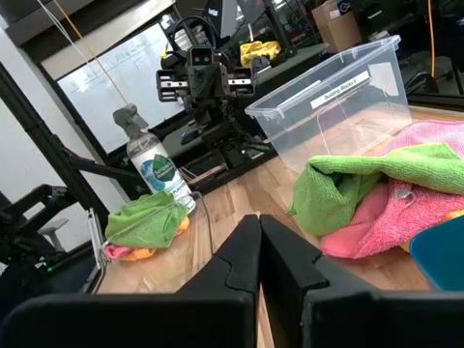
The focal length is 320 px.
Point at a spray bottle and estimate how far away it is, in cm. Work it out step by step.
Location: (147, 154)
Opposite edges: (119, 109), (176, 199)
Apparent size = √((176 - 119)² + (199 - 109)²) = 107 px
Actual size ≈ 21.6 cm
Distance from the camera = focal length × actual size / apparent size = 320 × 21.6 / 107 = 64.6 cm
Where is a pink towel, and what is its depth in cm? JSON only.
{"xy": [403, 208], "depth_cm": 30.5}
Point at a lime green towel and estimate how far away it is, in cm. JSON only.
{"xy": [336, 180], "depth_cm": 34.7}
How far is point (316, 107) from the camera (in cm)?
49.8
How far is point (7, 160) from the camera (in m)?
2.917
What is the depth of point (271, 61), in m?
1.460
